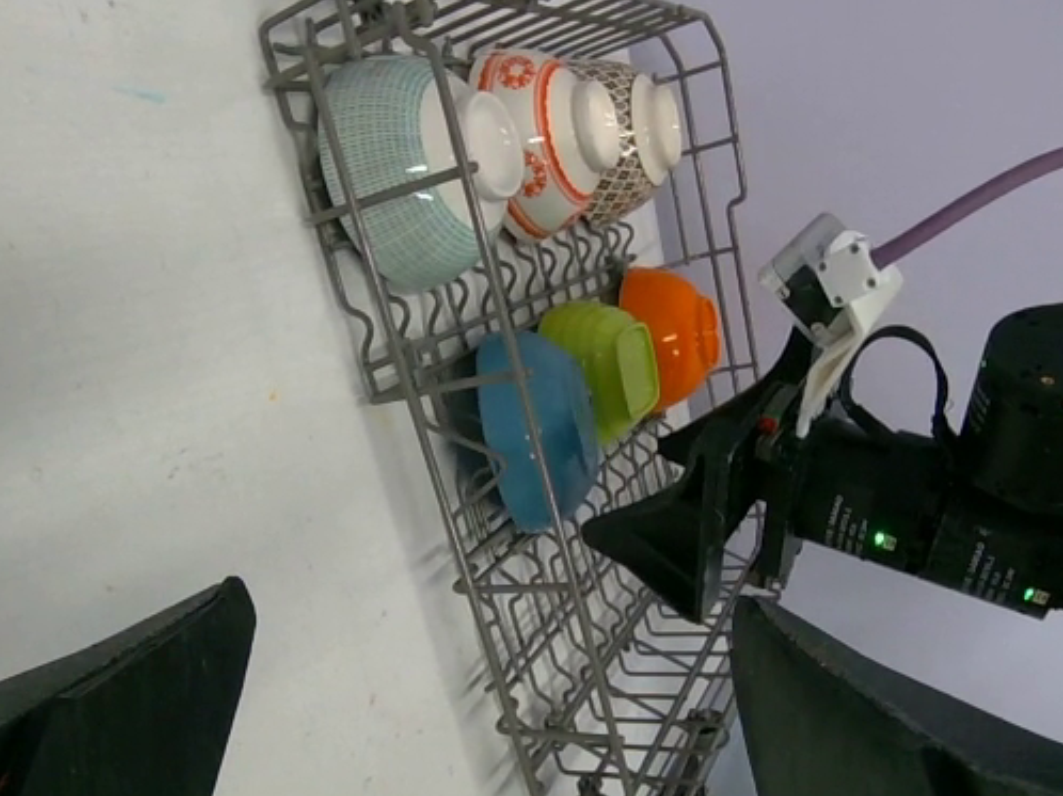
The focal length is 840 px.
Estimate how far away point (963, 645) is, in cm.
80.3
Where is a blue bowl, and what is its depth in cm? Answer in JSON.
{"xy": [556, 385], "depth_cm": 45.2}
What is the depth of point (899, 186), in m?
0.684
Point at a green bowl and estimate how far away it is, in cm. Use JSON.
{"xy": [607, 342], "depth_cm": 52.9}
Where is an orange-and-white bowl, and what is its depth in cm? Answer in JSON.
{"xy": [564, 114], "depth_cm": 46.7}
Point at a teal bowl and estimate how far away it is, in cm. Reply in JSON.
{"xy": [389, 120], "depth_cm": 36.2}
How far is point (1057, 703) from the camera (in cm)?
78.5
